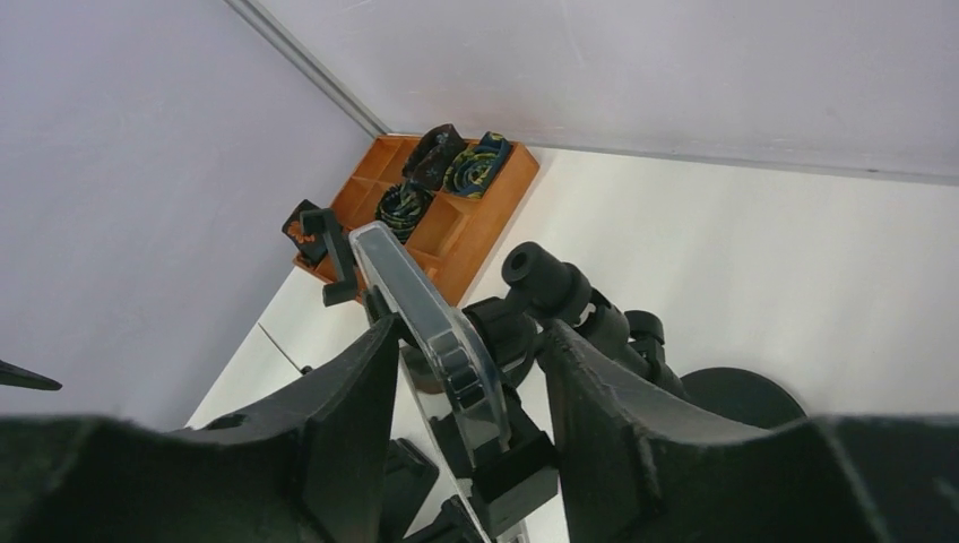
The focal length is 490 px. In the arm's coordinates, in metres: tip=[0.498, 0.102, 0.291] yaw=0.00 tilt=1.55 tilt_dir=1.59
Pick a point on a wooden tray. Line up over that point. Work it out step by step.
Wooden tray: at (467, 242)
Going straight down, the gripper lands at: (471, 328)
Gap right in the image ≈ -0.175 m
Gap up in the image ≈ 0.297 m
Image right, in the arm's axes = (cos(yaw), sin(yaw)) = (cos(0.00), sin(0.00)) = (1.000, 0.000)
Image up, in the arm's axes = (-sin(yaw), cos(yaw)) = (0.000, 1.000)
Move = gap right × image right + gap up × image up = -0.175 × (1.000, 0.000) + 0.297 × (0.000, 1.000) = (-0.175, 0.297) m
Goal = tip + move = (0.498, 0.102) + (-0.175, 0.297) = (0.323, 0.399) m
Distance to move = √((-0.175)² + 0.297²) = 0.345 m
Lined up before moving (within 0.02 m)? 0.345 ≥ 0.02, so no
